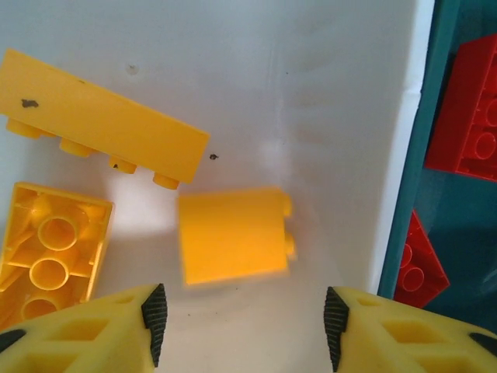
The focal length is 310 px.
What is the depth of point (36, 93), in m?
0.090
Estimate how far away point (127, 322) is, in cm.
6.7
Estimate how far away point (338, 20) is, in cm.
11.2
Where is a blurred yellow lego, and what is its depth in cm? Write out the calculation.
Location: (233, 235)
Opposite edges: (180, 240), (286, 231)
Apparent span = √((286 - 180)² + (240 - 231)²) = 106 px
Physical span ≈ 4.1 cm
Depth = focal length · physical span / apparent span = 310 · 4.1 / 106 = 12.0 cm
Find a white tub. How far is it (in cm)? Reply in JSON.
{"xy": [311, 78], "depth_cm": 12.7}
